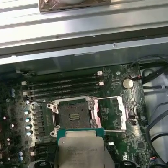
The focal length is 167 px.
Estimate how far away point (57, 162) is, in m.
0.147
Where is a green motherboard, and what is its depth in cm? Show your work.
Location: (17, 112)
Edge pixels: (0, 128), (146, 116)
Apparent span = √((146 − 0)² + (128 − 116)²) = 146 px
Real span ≈ 28.3 cm
Depth = focal length × real span / apparent span = 167 × 28.3 / 146 = 32.4 cm
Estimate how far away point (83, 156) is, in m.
0.154
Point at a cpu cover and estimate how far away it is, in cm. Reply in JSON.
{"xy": [117, 113], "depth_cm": 32.8}
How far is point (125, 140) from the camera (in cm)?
32.4
